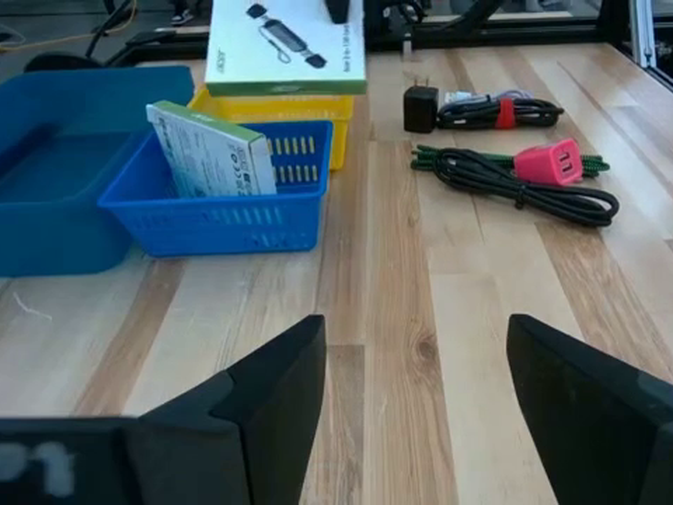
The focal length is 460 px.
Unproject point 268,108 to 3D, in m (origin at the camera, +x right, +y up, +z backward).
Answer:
(-0.070, 0.151, -0.487)

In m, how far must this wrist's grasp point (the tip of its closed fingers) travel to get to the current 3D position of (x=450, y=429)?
0.15

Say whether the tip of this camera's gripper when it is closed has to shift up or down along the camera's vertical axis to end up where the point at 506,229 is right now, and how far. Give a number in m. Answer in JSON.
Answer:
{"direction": "up", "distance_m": 0.038}

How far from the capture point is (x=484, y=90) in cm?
55.5

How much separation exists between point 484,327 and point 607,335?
0.07 metres

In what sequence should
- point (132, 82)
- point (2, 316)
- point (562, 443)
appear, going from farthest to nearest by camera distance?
point (132, 82) → point (2, 316) → point (562, 443)

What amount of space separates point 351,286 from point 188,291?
0.11 m

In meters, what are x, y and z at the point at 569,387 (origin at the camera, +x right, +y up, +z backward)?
(0.040, -0.023, -0.074)

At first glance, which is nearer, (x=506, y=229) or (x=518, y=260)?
(x=518, y=260)

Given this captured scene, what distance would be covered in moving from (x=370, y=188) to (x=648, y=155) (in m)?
0.27

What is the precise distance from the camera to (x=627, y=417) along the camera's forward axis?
5.9 cm

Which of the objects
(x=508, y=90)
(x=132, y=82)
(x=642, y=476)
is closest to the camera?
(x=642, y=476)

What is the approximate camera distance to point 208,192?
361 millimetres

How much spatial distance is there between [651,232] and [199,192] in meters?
0.35

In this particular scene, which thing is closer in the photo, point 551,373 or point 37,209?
point 551,373

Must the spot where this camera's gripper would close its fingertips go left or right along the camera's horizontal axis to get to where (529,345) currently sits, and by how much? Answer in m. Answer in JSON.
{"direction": "right", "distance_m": 0.019}

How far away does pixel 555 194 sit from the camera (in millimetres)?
344

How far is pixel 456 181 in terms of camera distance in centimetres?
38.5

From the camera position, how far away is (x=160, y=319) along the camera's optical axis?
31.0 cm

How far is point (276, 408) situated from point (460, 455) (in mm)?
179

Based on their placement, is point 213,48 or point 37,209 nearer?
point 37,209

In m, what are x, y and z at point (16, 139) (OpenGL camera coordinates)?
(-0.324, 0.115, -0.493)

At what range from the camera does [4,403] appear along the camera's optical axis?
27.2 cm

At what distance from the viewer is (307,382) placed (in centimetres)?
8.9

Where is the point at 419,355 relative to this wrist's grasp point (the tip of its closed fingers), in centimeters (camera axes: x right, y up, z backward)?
(2.9, -4.1, -15.8)

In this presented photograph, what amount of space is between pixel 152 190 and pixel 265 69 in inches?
5.00

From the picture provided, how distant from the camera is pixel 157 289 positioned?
0.33m
